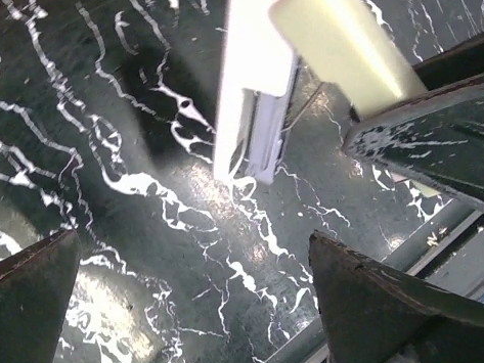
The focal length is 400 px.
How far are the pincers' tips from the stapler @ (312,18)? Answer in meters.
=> 0.090 meters
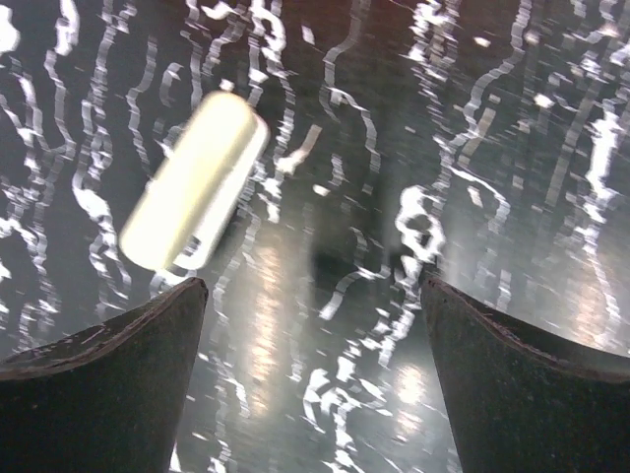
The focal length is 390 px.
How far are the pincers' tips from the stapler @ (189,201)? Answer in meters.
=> 0.092 meters
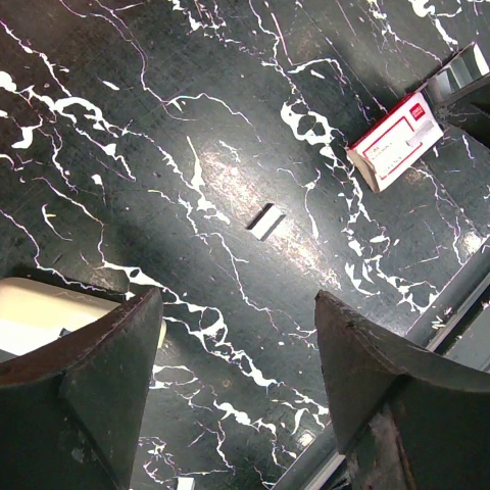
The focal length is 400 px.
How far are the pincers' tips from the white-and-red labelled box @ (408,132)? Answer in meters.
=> 0.217 meters
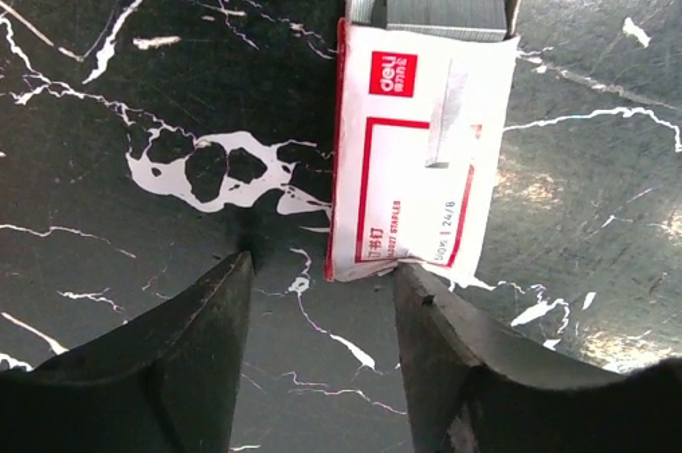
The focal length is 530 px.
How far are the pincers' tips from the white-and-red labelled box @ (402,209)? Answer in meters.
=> 0.032 meters
